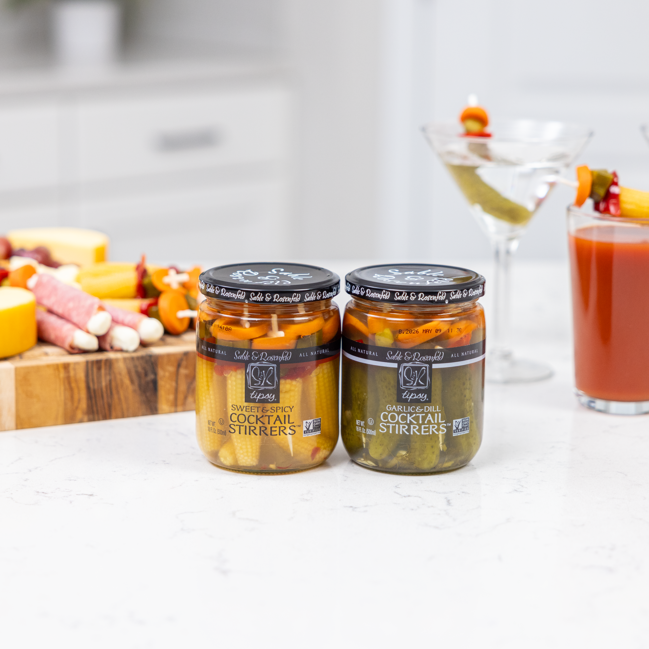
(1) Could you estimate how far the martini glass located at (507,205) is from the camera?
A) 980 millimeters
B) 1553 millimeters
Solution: A)
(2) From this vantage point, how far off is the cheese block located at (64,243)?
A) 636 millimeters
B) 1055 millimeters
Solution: B)
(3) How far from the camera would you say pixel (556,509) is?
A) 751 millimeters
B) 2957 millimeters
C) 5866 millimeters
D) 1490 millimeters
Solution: A)
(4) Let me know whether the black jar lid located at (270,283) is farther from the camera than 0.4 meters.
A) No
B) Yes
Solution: B)
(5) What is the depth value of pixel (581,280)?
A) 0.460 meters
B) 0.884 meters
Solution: B)
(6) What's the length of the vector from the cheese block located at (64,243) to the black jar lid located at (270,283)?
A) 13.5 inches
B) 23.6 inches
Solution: A)
